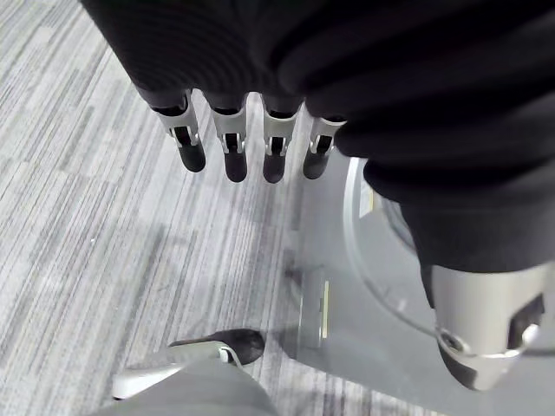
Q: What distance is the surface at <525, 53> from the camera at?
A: Maybe 36 mm.
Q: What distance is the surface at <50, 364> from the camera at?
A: Maybe 450 mm.
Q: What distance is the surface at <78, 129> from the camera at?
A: Maybe 603 mm.
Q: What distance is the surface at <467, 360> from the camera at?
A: Maybe 97 mm.
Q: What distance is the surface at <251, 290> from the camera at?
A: Maybe 554 mm.
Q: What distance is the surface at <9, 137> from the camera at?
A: Maybe 569 mm.
